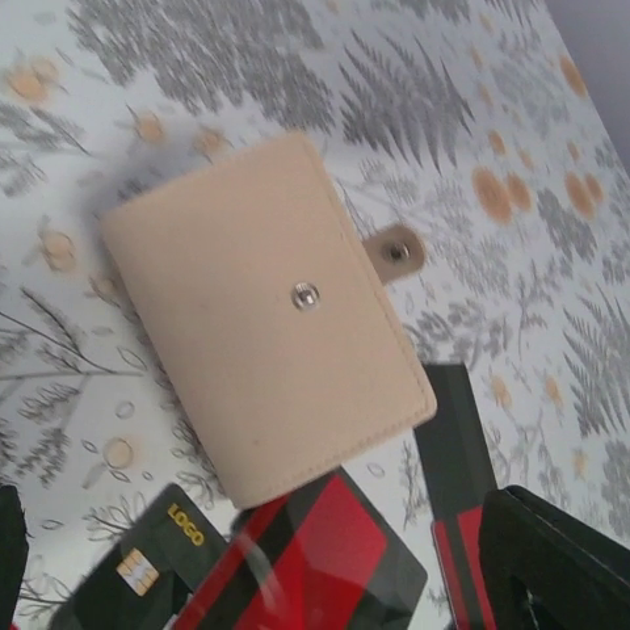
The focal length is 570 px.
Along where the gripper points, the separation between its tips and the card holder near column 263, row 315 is 9 centimeters.
